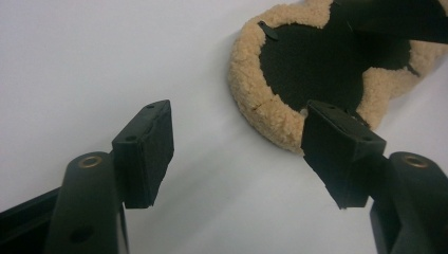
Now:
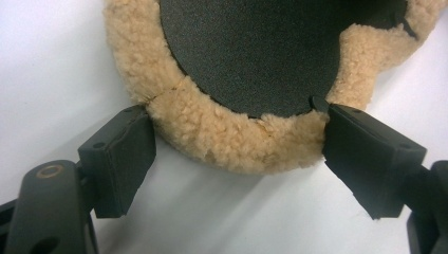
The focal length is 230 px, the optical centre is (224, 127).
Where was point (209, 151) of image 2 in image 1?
[291, 133]
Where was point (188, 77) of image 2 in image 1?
[277, 95]
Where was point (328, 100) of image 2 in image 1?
[357, 111]
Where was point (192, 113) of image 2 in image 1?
[281, 113]
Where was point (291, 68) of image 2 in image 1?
[332, 92]
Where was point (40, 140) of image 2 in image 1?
[193, 128]
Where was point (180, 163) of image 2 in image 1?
[265, 147]
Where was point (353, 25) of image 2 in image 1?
[370, 68]
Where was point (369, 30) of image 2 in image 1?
[382, 70]
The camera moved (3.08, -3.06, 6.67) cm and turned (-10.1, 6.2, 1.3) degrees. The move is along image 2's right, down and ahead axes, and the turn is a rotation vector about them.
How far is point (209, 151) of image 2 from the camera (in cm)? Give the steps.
Same point in image 1: (291, 133)
Lens distortion: small
Without the rotation = (291, 133) rotated by (10.1, -6.2, -1.3) degrees = (265, 91)
Disparity in y = 91 - 151 = -60 px
Pixels from centre = 91 - 127 = -36 px
Depth = (focal length × move down - pixels from centre × move ahead) / disparity = (230 × (-3.06) - (-36) × 6.67) / (-60) = (-703.8 - (-240.12)) / (-60) = -463.68 / (-60) = 7.7 cm
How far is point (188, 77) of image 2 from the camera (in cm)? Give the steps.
Same point in image 1: (277, 95)
Lens distortion: small
Without the rotation = (277, 95) rotated by (10.1, -6.2, -1.3) degrees = (252, 52)
Disparity in x = 252 - 188 = 64 px
Pixels from centre = 252 - 224 = 28 px
Depth = (focal length × move right - pixels from centre × move ahead) / disparity = (230 × 3.08 - 28 × 6.67) / 64 = (708.4 - 186.76) / 64 = 521.64 / 64 = 8.2 cm
